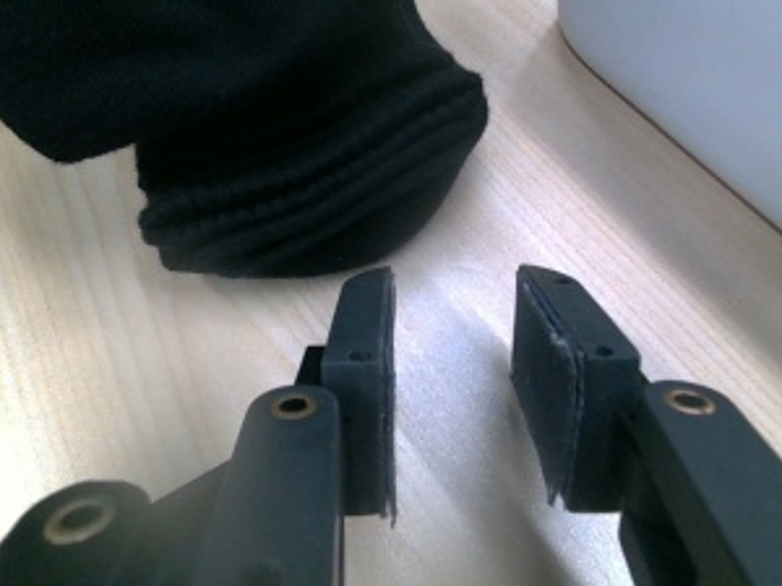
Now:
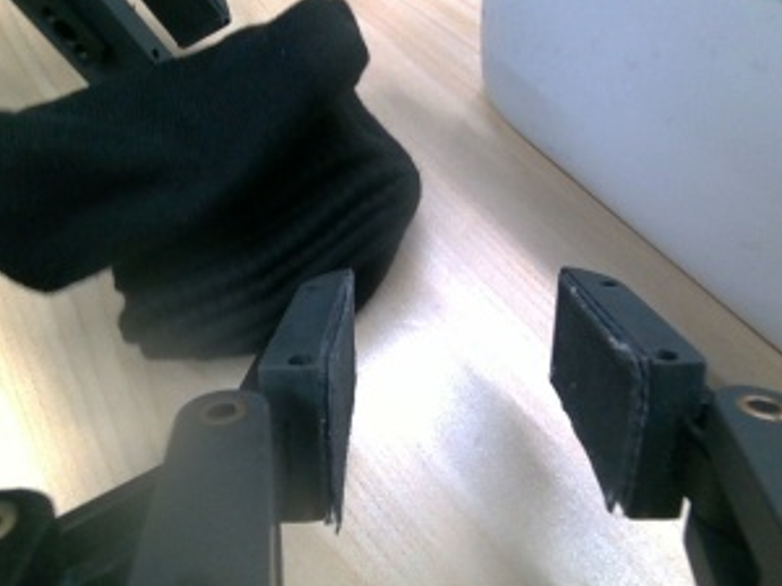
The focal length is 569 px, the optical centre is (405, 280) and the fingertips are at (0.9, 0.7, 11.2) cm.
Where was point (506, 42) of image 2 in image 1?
out of view
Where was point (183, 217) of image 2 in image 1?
[224, 93]
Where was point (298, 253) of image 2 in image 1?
[347, 165]
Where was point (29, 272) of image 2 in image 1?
[39, 129]
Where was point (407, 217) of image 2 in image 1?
[471, 141]
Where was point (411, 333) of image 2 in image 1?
[473, 278]
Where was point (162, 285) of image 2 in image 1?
[195, 179]
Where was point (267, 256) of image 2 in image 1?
[313, 164]
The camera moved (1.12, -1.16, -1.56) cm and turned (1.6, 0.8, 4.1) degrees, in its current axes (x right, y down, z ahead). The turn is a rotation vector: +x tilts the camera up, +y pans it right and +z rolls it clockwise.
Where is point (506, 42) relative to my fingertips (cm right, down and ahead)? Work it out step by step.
In image 1: out of view, so can't triangulate
Depth by eye ~ 15.1 cm
Right of the camera = (x - centre x) * depth / focal length = (506 - 405) * 15.1 / 569 = 2.7 cm
Down from the camera = (y - centre y) * depth / focal length = (42 - 280) * 15.1 / 569 = -6.3 cm
Offset = (right, down, depth) - fingertips = (2.7, -6.3, 15.1) - (0.9, 0.7, 11.2) = (1.8, -7.0, 3.9) cm
Between the fingers? no
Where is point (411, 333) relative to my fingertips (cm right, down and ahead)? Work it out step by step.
In image 1: (473, 278)
Lens distortion: small
Corrected for the turn = (473, 278) rotated by (-1.6, -0.8, -4.1) degrees = (465, 289)
Shift in x = 465 - 411 = 54 px
Pixels from centre = 465 - 405 = 60 px
Depth = (focal length * move right - pixels from centre * move ahead) / shift = (569 * 1.12 - 60 * (-1.56)) / 54 = (637.28 - (-93.6)) / 54 = 730.88 / 54 = 13.5 cm
Right of the camera = (x - centre x) * depth / focal length = (411 - 405) * 13.5 / 569 = 0.1 cm
Down from the camera = (y - centre y) * depth / focal length = (333 - 280) * 13.5 / 569 = 1.3 cm
Offset = (right, down, depth) - fingertips = (0.1, 1.3, 13.5) - (0.9, 0.7, 11.2) = (-0.8, 0.6, 2.3) cm
Between the fingers? no
